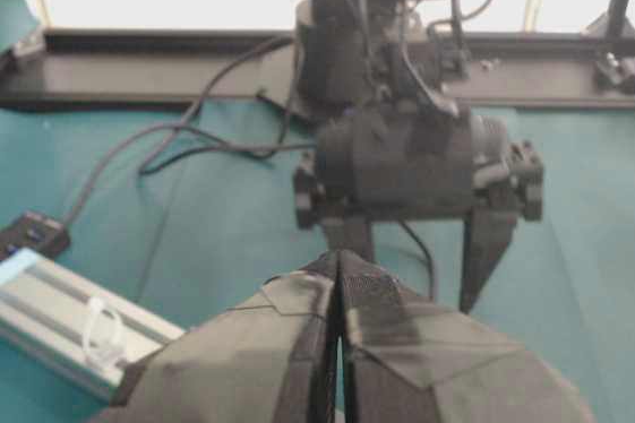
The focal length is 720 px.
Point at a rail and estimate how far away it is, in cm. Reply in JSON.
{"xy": [45, 311], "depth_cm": 50.6}
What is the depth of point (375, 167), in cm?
41.0
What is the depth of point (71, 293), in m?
0.521
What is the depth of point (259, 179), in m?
0.677
